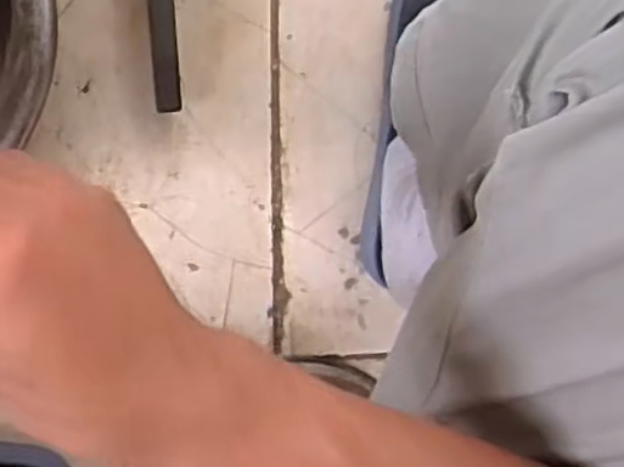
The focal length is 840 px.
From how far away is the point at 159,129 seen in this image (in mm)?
599

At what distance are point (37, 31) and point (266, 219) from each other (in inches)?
8.40

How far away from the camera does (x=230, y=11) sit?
23.41 inches

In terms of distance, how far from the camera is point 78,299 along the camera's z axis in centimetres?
23.8

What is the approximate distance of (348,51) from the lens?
619mm

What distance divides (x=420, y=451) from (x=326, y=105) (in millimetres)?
368

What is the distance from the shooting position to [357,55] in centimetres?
62.0

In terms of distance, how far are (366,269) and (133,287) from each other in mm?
393

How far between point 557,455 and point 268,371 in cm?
12.3

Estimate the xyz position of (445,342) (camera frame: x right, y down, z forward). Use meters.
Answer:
(0.055, 0.045, 0.365)

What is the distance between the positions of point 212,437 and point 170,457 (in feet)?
0.05

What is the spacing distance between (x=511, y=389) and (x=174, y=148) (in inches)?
13.43

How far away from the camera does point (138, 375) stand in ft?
0.82

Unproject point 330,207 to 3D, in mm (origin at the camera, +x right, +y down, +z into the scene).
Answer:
(13, -20, 640)

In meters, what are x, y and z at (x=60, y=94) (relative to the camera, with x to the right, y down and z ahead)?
(-0.178, -0.098, 0.576)

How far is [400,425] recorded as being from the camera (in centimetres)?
30.4

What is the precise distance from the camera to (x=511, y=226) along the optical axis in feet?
1.00

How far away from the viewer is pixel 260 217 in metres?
0.63
